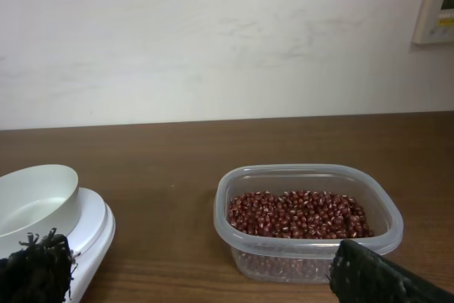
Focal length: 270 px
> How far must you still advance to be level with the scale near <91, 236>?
15.5 cm
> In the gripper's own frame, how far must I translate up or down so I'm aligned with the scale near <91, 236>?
down 13.3 cm
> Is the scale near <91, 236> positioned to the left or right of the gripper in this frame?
left
